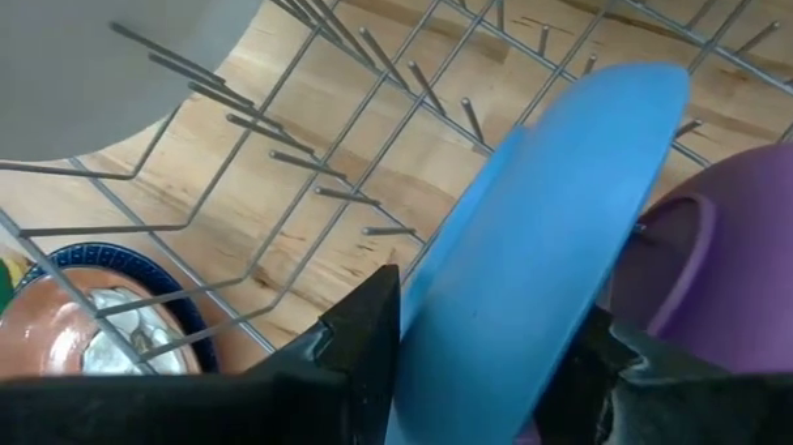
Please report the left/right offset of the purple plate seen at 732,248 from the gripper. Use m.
0.082 metres to the right.
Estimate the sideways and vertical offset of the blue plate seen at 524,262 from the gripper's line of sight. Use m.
0.012 metres to the right, then 0.014 metres up.
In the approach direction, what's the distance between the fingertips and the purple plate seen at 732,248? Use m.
0.016 metres.
